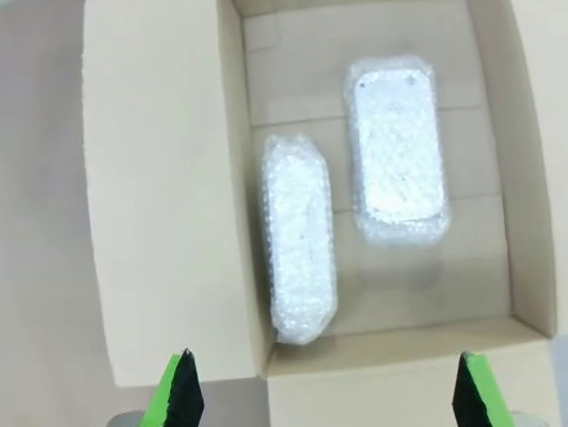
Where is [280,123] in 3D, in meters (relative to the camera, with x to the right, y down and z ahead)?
(-0.004, -0.091, 0.467)

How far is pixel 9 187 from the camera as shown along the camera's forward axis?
20.04 inches

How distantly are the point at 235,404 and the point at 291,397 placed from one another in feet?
0.468

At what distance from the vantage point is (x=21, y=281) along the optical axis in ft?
1.662

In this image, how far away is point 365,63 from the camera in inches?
18.08

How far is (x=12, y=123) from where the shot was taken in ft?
1.673

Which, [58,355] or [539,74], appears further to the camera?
[58,355]

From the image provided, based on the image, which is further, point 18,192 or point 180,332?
point 18,192

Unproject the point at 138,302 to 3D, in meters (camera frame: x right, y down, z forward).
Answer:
(-0.118, 0.071, 0.359)

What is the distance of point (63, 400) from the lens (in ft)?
1.638

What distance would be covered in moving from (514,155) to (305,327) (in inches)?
9.82

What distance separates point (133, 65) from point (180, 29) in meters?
0.050

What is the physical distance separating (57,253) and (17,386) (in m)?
0.194

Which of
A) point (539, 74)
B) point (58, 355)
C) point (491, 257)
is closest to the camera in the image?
point (539, 74)

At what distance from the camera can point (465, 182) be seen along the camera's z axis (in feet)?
1.468

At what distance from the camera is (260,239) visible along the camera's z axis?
1.429ft

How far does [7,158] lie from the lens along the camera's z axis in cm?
51.0
